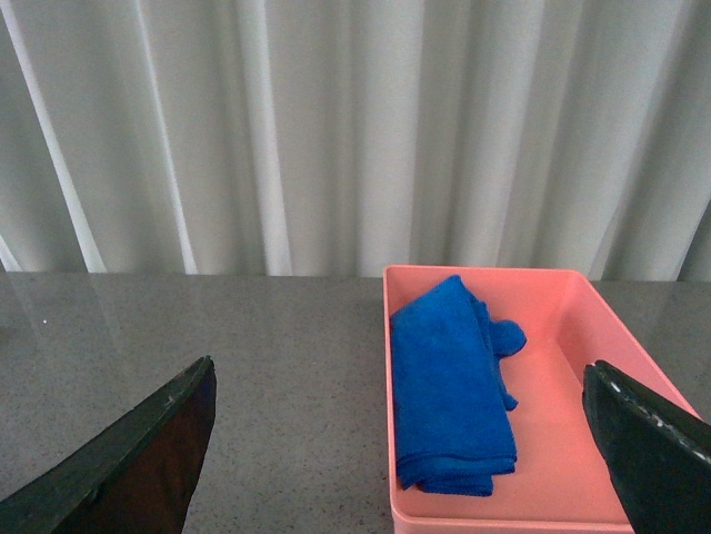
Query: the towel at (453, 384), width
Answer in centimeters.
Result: It measures about 11.4cm.
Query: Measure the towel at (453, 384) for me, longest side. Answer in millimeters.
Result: Somewhere around 224mm.
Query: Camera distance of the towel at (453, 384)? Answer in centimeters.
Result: Roughly 42.0cm.
